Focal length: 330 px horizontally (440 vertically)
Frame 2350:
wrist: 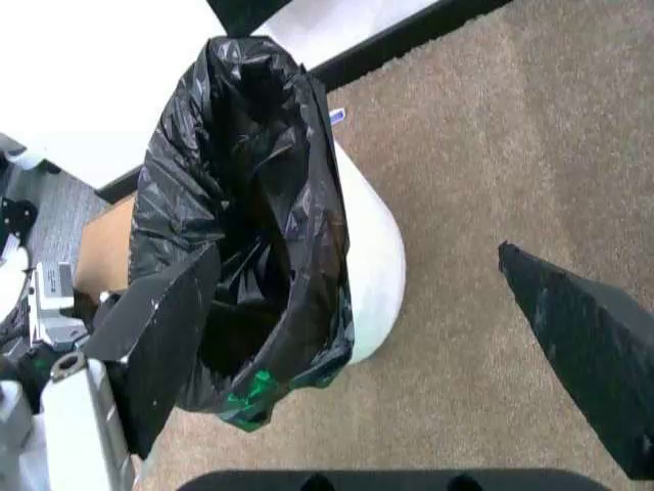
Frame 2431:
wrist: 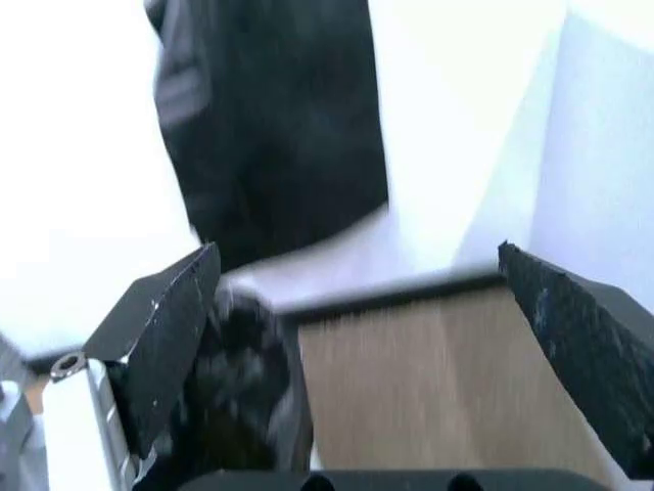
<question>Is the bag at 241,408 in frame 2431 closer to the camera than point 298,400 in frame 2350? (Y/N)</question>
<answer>Y</answer>
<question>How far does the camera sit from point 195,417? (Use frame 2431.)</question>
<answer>~39.2 centimetres</answer>
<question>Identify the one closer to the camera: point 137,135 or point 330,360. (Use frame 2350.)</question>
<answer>point 330,360</answer>
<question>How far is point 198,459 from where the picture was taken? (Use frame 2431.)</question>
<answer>~37.4 centimetres</answer>
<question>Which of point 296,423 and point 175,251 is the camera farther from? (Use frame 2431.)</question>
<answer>point 175,251</answer>
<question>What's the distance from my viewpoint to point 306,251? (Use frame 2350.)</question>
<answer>~23.4 centimetres</answer>
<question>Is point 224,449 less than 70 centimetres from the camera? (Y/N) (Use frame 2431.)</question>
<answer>Y</answer>
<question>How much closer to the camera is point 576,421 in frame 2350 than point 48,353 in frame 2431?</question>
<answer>31.0 centimetres</answer>
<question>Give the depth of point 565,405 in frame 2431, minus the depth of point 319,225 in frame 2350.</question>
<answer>26.1 centimetres</answer>
